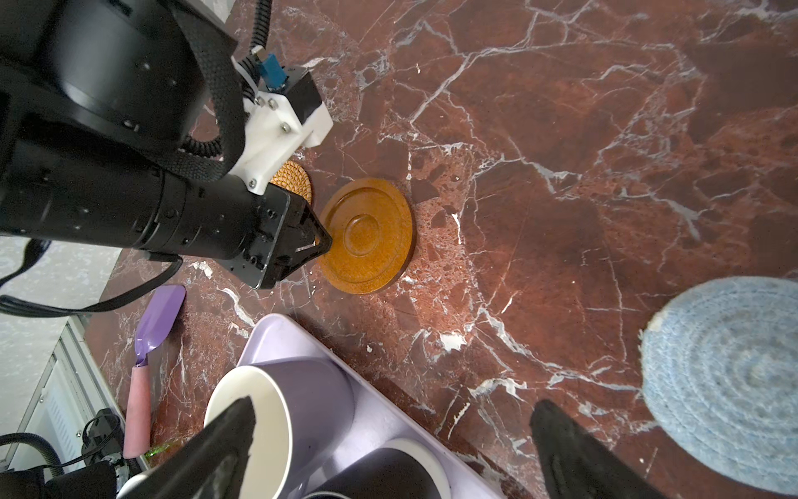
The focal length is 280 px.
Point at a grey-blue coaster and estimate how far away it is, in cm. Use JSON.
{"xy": [719, 349], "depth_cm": 16.5}
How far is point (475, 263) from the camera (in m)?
0.236
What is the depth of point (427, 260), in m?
0.254
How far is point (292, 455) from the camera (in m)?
0.180
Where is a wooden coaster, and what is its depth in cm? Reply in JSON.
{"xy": [367, 217], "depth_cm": 28.1}
